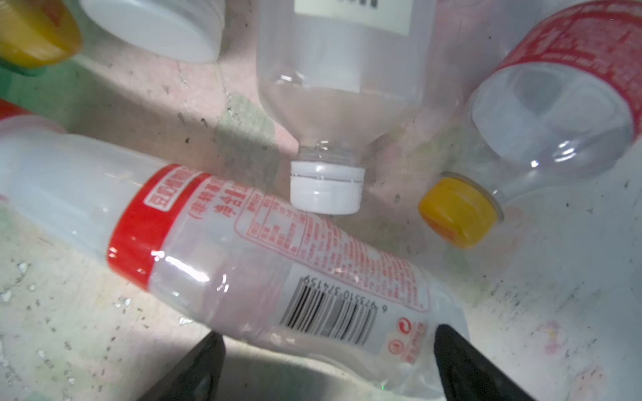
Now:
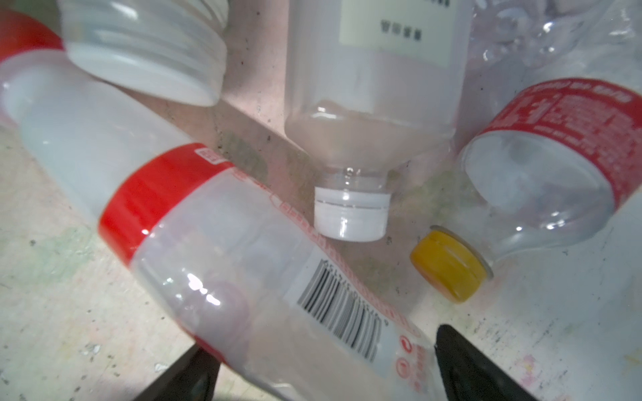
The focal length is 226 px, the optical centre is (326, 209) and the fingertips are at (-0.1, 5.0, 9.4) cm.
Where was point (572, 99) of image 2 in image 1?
[583, 22]
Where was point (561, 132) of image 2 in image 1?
[571, 56]
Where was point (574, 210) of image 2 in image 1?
[585, 137]
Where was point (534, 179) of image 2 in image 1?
[540, 110]
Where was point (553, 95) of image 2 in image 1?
[563, 23]
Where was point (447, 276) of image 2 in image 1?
[456, 219]
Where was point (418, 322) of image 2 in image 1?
[430, 289]
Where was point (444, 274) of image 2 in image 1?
[453, 218]
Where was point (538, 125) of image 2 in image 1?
[547, 53]
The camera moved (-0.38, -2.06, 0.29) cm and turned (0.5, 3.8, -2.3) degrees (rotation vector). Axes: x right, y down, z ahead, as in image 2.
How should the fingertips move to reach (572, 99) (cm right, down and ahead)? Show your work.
Same point in image 1: (583, 22)
Lens distortion: small, but non-square pixels can throw off triangulation
Depth ≈ 8.9 cm
Right of the camera ≈ 9.7 cm
Down from the camera ≈ -4.1 cm
From the fingertips = (right, down, depth) − fingertips = (9.7, -4.1, 8.9) − (-0.1, 5.0, 9.4) = (9.8, -9.1, -0.5) cm
Between the fingers? no
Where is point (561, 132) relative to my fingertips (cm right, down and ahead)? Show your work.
Same point in image 1: (571, 56)
Lens distortion: small
With the camera's turn undone = (571, 56) rotated by (-0.5, -3.8, 2.3) degrees = (545, 78)
Parallax in y = 78 − 132 = -54 px
Pixels from centre = 78 − 209 = -131 px
Depth = (focal length × move down − pixels from centre × move ahead) / parallax = (226 × (-2.06) − (-131) × 0.29) / (-54) = (-465.56 − (-37.99)) / (-54) = -427.57 / (-54) = 7.9 cm
Right of the camera = (x − centre x) × depth / focal length = (561 − 326) × 7.9 / 226 = 8.2 cm
Down from the camera = (y − centre y) × depth / focal length = (132 − 209) × 7.9 / 226 = -2.7 cm
From the fingertips = (right, down, depth) − fingertips = (8.2, -2.7, 7.9) − (-0.1, 5.0, 9.4) = (8.3, -7.7, -1.5) cm
Between the fingers? no
